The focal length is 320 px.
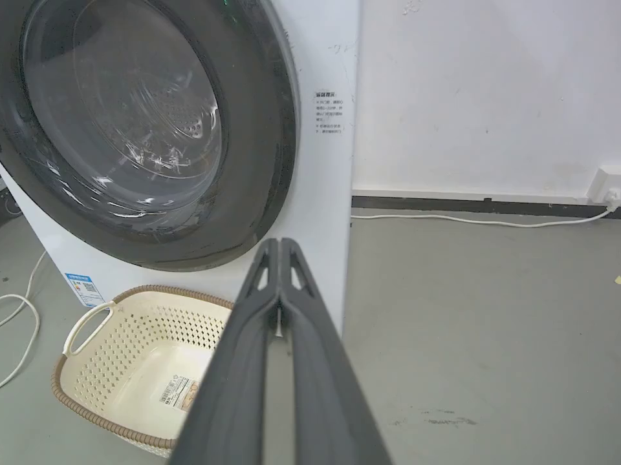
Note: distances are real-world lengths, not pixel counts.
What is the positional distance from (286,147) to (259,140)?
0.033 metres

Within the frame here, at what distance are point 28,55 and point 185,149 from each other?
23.8cm

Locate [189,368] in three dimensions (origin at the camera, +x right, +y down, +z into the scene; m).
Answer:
(-0.241, 0.272, 0.605)

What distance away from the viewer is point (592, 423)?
0.542 m

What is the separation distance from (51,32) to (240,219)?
0.342m

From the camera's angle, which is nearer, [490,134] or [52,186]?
[52,186]

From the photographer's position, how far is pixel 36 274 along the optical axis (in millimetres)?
836

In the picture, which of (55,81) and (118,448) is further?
(118,448)

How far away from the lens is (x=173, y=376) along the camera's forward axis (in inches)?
23.25

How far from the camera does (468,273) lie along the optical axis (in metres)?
0.822

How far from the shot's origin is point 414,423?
0.547 m

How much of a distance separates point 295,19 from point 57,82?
0.356 metres

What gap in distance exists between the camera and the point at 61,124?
1.432ft

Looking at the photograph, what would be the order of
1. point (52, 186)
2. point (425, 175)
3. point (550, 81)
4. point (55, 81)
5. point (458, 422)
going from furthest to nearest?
point (425, 175) → point (550, 81) → point (458, 422) → point (52, 186) → point (55, 81)

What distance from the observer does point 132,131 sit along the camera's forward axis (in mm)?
448

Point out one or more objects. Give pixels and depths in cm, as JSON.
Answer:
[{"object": "empty cream perforated basket", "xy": [85, 387], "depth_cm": 48.6}, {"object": "white washing machine", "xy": [325, 188], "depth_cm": 41.8}]

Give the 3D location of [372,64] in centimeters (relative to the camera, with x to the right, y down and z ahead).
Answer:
(15.2, -42.0, 80.5)

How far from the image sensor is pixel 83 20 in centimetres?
34.6
